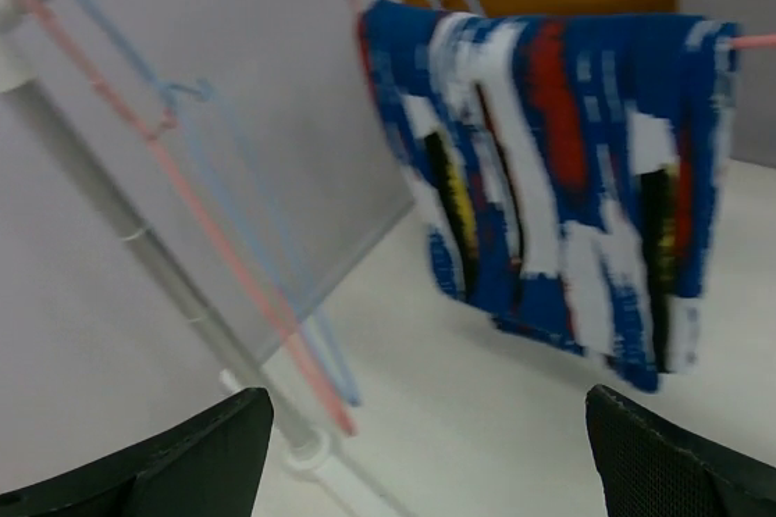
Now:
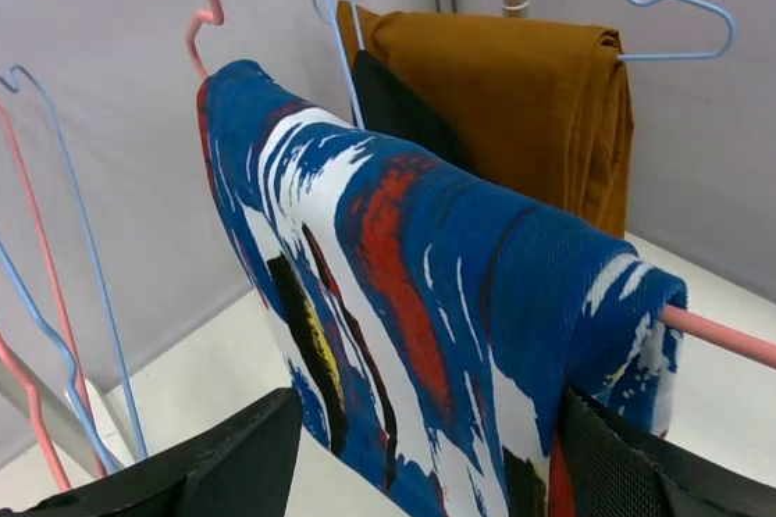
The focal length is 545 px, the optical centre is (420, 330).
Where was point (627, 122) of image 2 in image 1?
hidden
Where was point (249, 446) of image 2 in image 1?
on the gripper
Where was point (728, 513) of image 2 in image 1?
on the gripper
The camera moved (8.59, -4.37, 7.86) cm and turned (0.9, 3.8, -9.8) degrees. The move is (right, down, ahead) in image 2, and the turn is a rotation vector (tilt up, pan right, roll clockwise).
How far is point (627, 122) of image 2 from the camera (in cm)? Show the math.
In image 1: hidden, so can't triangulate
Estimated depth ~ 49.3 cm
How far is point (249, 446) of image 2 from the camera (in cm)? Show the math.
In image 1: it moves with the camera, so can't triangulate
Estimated depth ~ 10.9 cm
